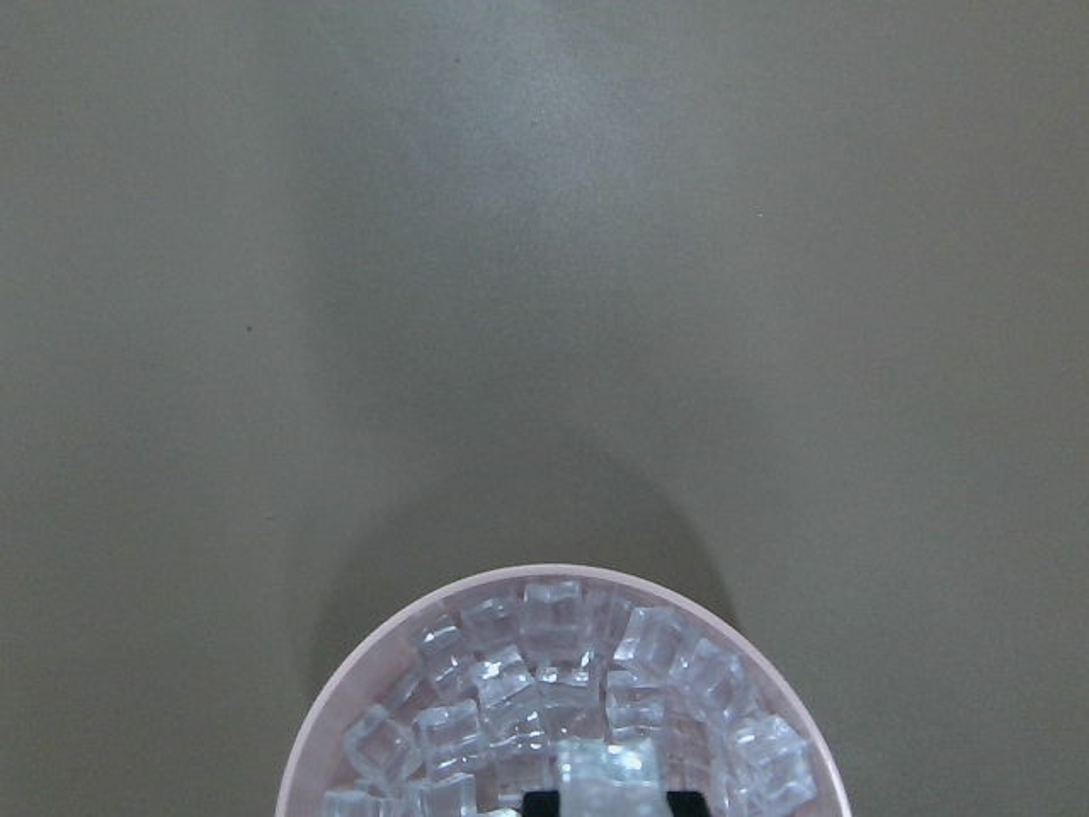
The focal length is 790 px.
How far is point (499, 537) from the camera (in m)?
0.378
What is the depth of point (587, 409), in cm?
38.0
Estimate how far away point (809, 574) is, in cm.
36.2
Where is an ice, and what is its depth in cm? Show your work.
Pixel: (451, 741)
Edges: (443, 707), (458, 770)
Span in the image = sqrt((458 - 443)^2 + (770 - 707)^2) = 65 px
Actual span ≈ 2.7 cm
Distance from the camera = focal length * actual span / span in the image = 790 * 2.7 / 65 = 32.8 cm
